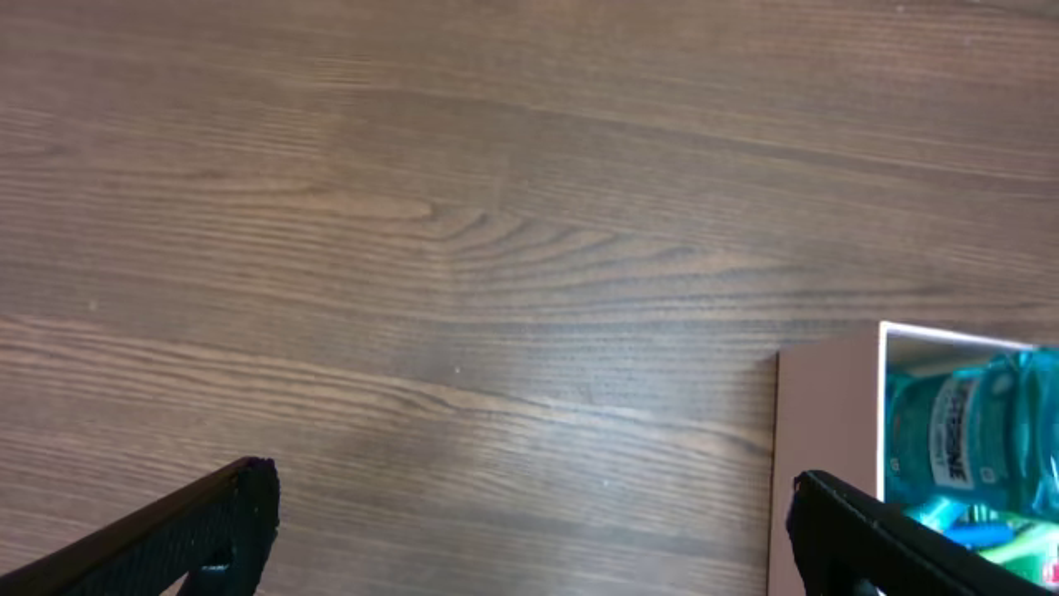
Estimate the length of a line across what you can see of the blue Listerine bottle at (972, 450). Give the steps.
Actual size ≈ 6.4 cm
Edges: (972, 368), (972, 502)
Apparent size = 502 − 368 = 134 px
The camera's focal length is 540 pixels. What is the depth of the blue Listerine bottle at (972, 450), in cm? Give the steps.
Depth = focal length × actual size / apparent size = 540 × 6.4 / 134 = 25.8 cm
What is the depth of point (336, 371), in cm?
34.3
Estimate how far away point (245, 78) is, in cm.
39.4
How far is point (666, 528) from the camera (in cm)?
32.9
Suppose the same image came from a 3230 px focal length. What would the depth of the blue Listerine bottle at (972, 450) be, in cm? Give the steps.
Depth = focal length × actual size / apparent size = 3230 × 6.4 / 134 = 154.3 cm
